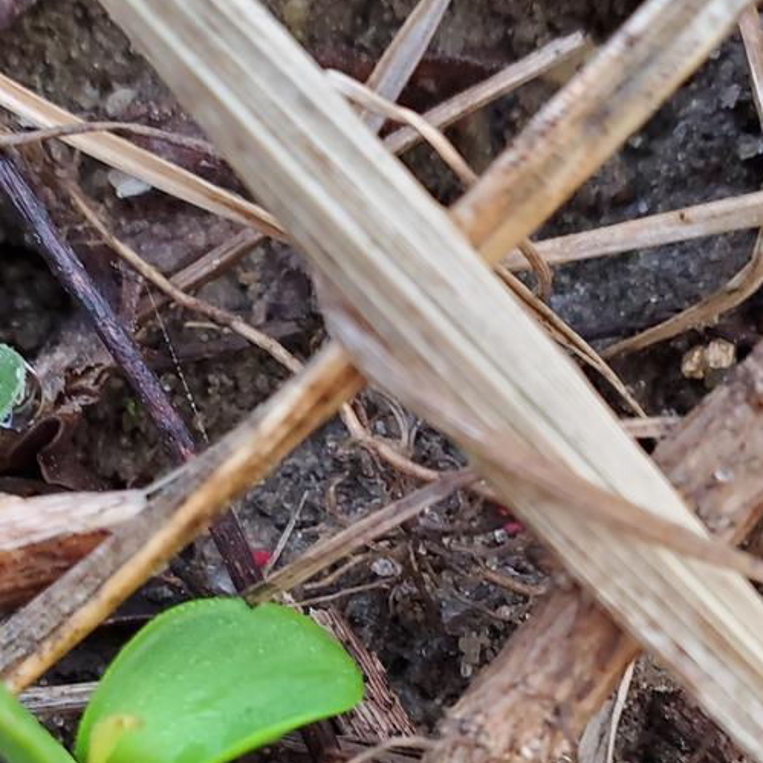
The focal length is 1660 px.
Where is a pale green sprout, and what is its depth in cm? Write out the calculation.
Pixel: (164, 710)
Edges: (3, 760), (346, 653)
Size in pixels = sqrt((346 - 3)^2 + (760 - 653)^2) = 359 px
Actual size ≈ 2.6 cm
Depth = focal length * actual size / size in pixels = 1660 * 2.6 / 359 = 12.0 cm
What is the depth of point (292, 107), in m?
0.11
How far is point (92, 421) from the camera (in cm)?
16.6
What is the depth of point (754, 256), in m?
0.16
